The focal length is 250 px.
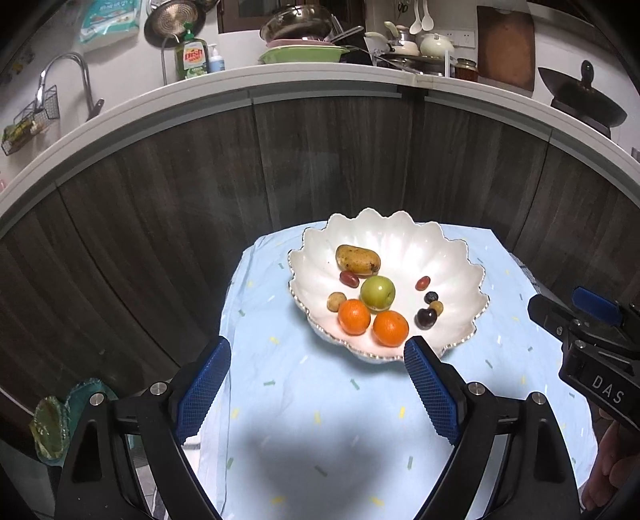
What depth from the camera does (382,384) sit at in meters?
0.265

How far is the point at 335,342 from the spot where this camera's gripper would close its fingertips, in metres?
0.127

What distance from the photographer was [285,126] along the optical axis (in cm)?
41.5

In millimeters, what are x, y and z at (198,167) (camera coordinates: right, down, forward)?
(-213, -188, 376)

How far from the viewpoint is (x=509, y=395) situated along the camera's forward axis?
0.718 feet

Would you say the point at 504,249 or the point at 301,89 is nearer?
the point at 301,89

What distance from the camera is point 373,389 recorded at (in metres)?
0.262

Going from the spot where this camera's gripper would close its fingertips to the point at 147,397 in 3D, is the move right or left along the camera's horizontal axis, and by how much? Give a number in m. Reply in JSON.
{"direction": "left", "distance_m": 0.058}

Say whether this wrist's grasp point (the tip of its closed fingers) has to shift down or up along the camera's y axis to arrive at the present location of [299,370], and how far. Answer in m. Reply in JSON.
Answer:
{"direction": "down", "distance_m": 0.085}

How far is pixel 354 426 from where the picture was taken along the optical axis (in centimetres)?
22.9

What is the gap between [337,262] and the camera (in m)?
0.389

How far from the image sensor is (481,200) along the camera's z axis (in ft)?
1.602

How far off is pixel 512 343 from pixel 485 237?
0.883ft

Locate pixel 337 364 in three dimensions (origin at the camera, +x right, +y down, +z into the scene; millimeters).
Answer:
(24, 114, 288)

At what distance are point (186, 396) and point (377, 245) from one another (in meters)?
0.389

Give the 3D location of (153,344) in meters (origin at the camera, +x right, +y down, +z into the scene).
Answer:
(-0.436, 0.191, 0.528)

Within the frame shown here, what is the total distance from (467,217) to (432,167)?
16.8 centimetres

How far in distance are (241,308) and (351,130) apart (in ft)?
1.467

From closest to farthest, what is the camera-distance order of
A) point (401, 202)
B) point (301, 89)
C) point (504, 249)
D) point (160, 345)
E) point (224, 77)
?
point (224, 77)
point (301, 89)
point (504, 249)
point (160, 345)
point (401, 202)

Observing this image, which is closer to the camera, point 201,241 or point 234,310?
point 234,310

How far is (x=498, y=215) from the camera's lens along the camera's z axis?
0.461m

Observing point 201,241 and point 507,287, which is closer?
point 507,287

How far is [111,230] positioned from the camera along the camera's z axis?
0.334 metres

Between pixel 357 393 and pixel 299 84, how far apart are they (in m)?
0.518

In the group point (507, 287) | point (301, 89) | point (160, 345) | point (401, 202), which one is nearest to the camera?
point (507, 287)

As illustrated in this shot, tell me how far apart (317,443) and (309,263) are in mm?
247

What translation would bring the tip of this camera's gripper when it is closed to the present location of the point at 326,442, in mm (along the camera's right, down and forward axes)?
(10, 146, 86)
